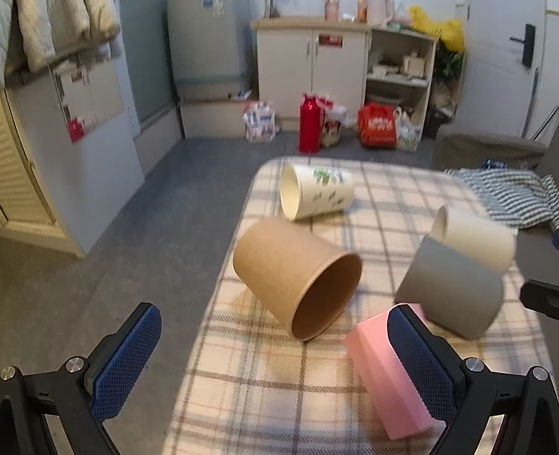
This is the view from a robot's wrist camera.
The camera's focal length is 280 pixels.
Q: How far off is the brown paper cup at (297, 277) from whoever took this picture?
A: 193 mm.
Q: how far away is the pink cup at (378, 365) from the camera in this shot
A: 169 mm.
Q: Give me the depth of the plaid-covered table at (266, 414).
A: 184 mm.
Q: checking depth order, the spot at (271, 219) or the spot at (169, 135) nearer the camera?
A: The spot at (271, 219).
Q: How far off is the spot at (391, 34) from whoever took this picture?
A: 1471 mm.
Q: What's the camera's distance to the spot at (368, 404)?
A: 187 mm.
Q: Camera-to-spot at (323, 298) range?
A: 260 mm.
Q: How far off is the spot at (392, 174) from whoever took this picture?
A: 447 mm.
